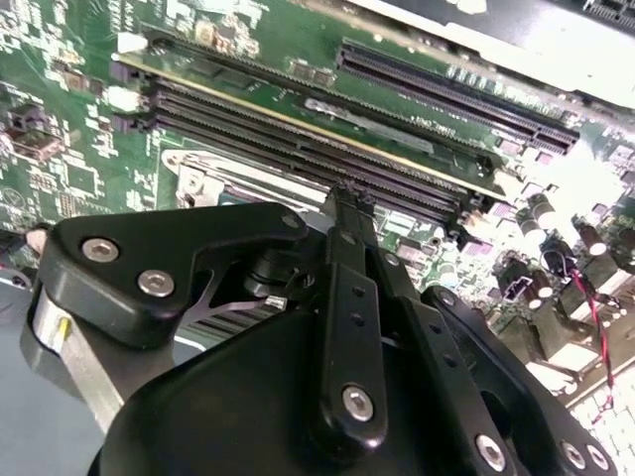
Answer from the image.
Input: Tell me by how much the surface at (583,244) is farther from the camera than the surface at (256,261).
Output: 62 millimetres.
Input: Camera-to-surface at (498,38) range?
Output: 71 millimetres.
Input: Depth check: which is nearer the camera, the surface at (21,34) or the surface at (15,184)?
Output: The surface at (21,34).
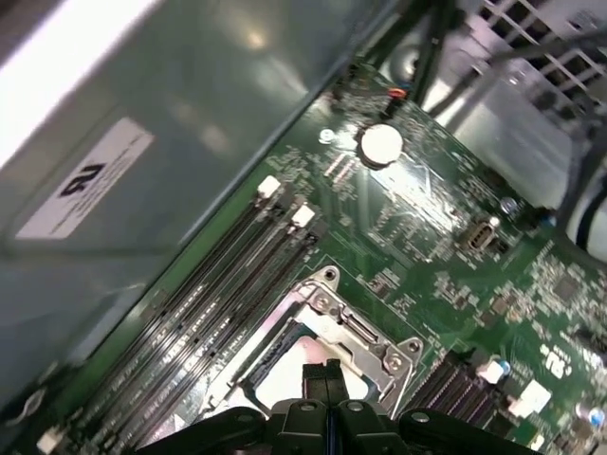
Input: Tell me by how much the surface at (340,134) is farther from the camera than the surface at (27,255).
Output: 116 millimetres.
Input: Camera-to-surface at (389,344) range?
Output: 184 millimetres.
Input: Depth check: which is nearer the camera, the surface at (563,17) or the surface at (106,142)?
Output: The surface at (106,142).
